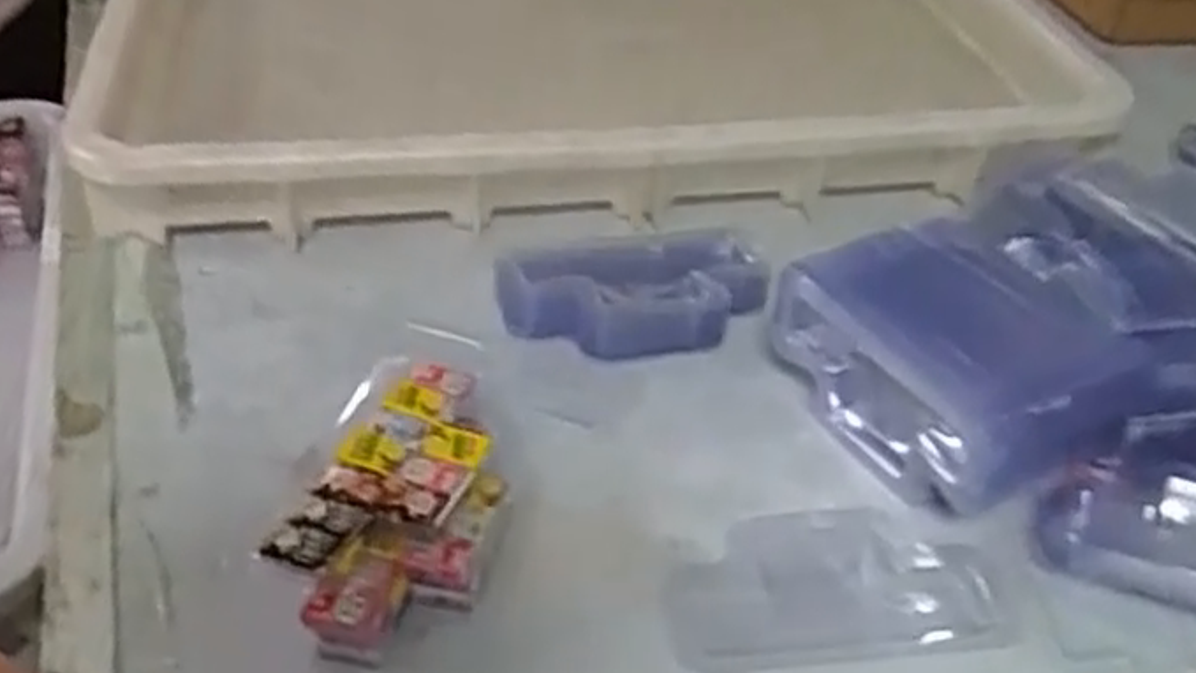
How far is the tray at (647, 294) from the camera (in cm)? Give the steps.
Edge pixels: (499, 311), (768, 285)
True size ≈ 14.0 cm
Size in pixels = √((768 − 499)² + (311 − 285)²) = 270 px
Focal length ≈ 1200 px
Depth = focal length × true size / size in pixels = 1200 × 14.0 / 270 = 62.2 cm
